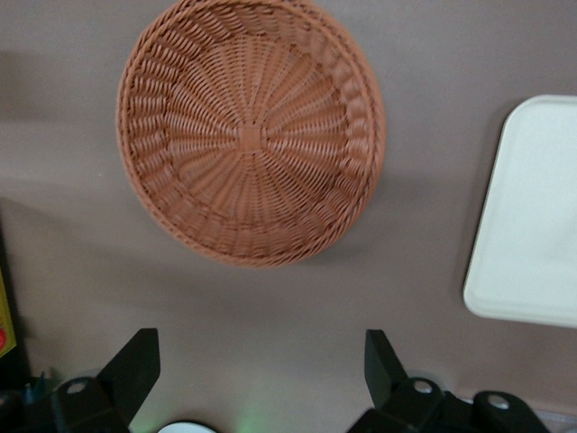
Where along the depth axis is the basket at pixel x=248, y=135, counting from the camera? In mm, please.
408 millimetres

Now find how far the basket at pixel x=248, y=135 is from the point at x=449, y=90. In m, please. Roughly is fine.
0.23 metres

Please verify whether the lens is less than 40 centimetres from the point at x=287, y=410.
No

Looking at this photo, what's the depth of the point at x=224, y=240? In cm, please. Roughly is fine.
43 centimetres

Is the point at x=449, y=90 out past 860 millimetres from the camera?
No

